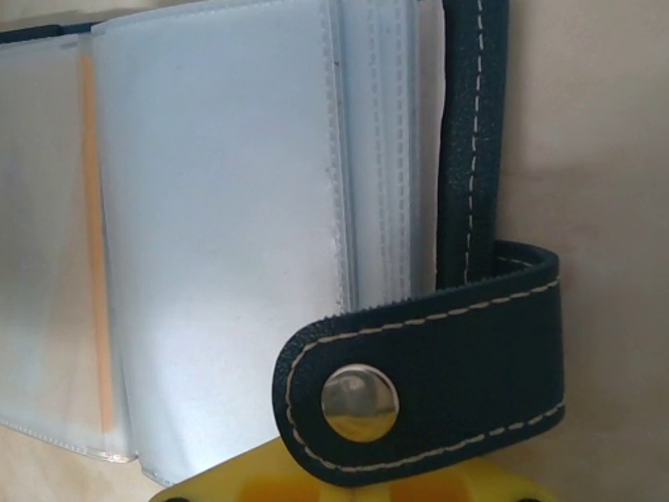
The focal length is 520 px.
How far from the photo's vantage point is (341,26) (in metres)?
0.077

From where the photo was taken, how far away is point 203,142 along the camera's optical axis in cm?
9.3

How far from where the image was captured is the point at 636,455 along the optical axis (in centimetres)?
7.6

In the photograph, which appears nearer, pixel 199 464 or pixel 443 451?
pixel 443 451

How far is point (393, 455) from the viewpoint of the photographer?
0.064 meters

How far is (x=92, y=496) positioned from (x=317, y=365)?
120mm

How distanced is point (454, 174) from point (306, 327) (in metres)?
0.033

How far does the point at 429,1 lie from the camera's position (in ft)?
0.246

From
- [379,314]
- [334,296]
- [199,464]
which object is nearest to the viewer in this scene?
[379,314]

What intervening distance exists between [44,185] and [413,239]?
0.089 meters

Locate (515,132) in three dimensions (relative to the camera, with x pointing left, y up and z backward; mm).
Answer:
(-28, 19, -79)

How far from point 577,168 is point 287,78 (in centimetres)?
4.7

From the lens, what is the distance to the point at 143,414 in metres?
0.112

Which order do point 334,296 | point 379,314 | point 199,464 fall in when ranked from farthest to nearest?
point 199,464
point 334,296
point 379,314

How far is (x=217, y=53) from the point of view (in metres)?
0.089

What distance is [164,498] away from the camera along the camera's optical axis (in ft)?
0.215

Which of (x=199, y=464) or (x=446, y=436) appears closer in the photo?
(x=446, y=436)

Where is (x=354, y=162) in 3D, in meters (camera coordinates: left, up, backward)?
(-0.003, 0.014, -0.080)

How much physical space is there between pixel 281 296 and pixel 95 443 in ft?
0.228

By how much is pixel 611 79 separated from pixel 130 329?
0.327 feet

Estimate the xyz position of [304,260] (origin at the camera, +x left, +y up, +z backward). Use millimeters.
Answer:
(5, -2, -86)

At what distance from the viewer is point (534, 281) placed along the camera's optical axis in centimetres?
6.6

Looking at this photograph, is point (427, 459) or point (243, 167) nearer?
point (427, 459)
